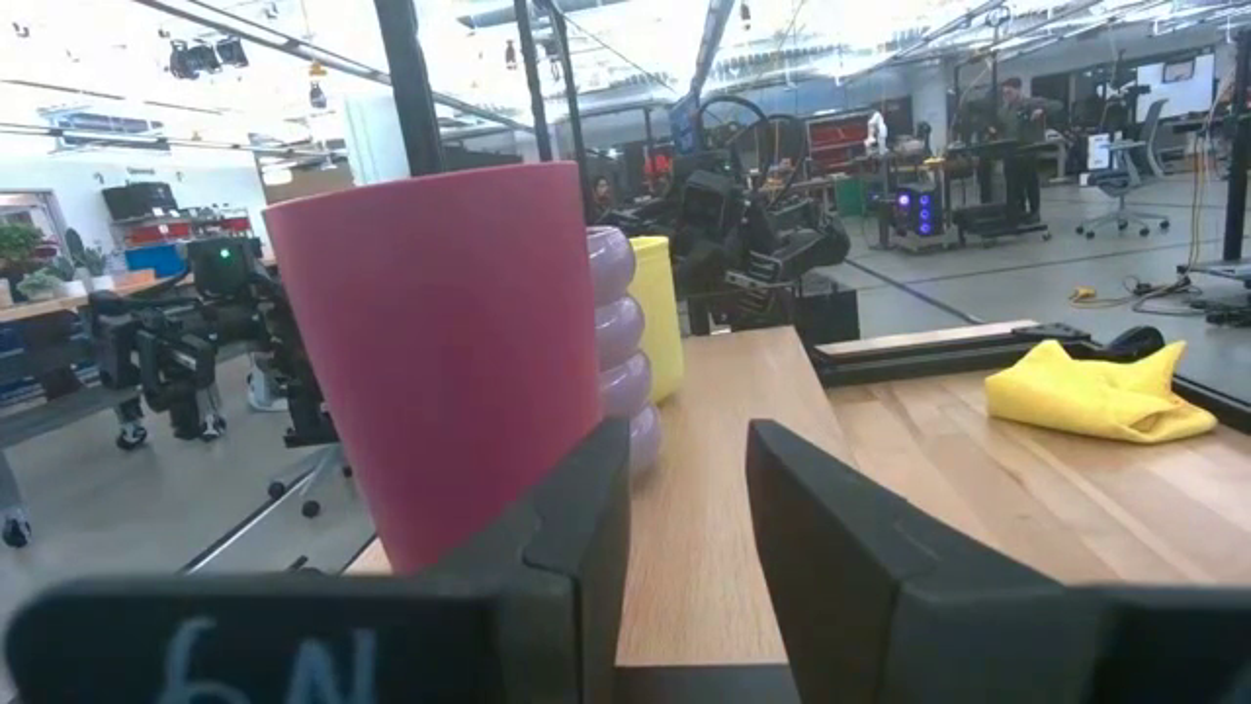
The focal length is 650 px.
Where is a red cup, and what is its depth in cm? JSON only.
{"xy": [436, 270], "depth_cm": 14.6}
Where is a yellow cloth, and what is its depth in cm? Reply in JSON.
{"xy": [1105, 399], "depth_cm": 55.6}
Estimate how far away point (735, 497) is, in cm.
24.5
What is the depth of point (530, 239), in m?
0.16
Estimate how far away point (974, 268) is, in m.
4.85
